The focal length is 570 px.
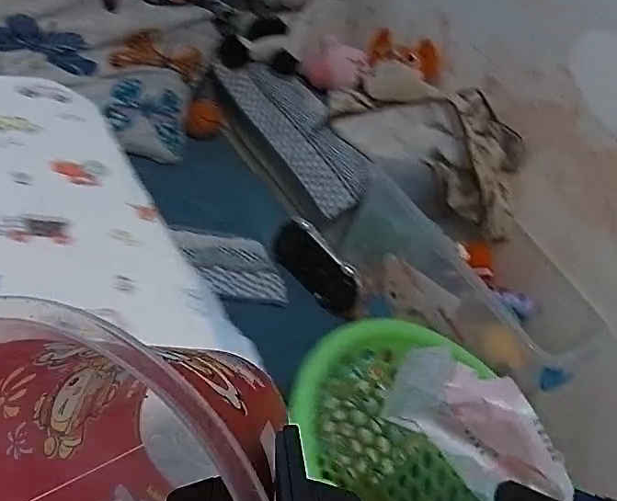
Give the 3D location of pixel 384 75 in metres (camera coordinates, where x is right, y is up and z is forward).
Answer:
(0.161, 0.360, 1.125)

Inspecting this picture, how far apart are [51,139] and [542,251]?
0.865 m

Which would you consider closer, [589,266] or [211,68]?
[589,266]

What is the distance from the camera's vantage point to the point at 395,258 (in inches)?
34.94

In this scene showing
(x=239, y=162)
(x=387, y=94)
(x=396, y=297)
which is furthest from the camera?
(x=239, y=162)

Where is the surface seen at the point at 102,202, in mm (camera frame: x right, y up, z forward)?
(-153, 37, 403)

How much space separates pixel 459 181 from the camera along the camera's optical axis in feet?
3.386

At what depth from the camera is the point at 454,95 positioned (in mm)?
1117

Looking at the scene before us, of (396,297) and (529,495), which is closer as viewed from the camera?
(529,495)

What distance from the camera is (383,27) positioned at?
1229 millimetres

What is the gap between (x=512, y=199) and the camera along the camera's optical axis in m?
1.041

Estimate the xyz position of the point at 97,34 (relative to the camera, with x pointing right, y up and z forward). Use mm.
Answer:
(-407, 439, 1016)

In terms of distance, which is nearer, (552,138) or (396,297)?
(396,297)

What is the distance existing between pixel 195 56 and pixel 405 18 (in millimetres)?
481

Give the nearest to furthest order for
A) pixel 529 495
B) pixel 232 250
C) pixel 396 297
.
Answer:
pixel 529 495, pixel 396 297, pixel 232 250

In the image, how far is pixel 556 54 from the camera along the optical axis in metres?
0.965

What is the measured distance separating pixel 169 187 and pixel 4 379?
37.51 inches

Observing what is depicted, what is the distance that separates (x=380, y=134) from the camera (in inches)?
41.96

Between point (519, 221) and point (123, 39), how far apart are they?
2.812ft

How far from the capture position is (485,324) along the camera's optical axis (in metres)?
0.767

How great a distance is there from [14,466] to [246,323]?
717 mm

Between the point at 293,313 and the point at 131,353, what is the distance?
0.823 meters

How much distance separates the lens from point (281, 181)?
45.59 inches
